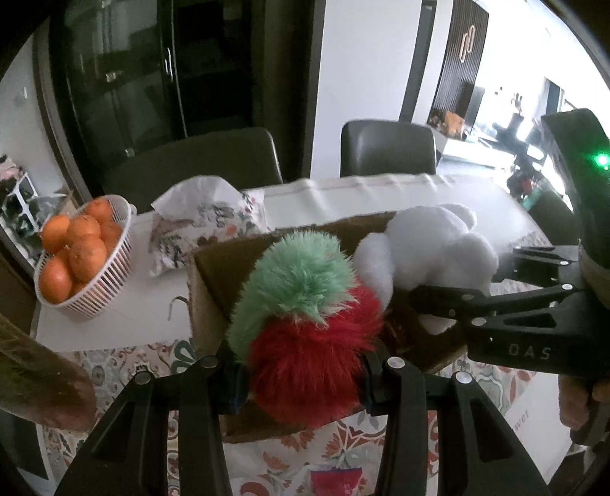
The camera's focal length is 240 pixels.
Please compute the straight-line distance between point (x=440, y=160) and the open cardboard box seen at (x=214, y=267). It comes to 276.8 centimeters.
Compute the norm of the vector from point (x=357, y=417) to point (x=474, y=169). The distance is about 328.6 centimeters.
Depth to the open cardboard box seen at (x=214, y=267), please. I'd estimate 19.5 centimeters.
